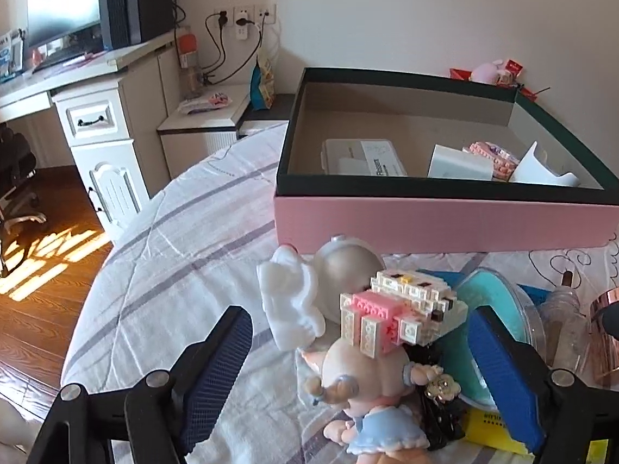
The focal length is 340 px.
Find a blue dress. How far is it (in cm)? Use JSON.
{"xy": [390, 428], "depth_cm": 11.6}
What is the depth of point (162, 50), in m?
0.928
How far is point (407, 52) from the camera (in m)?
1.243
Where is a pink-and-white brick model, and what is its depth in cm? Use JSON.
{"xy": [405, 308], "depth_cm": 12.4}
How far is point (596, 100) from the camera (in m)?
1.374
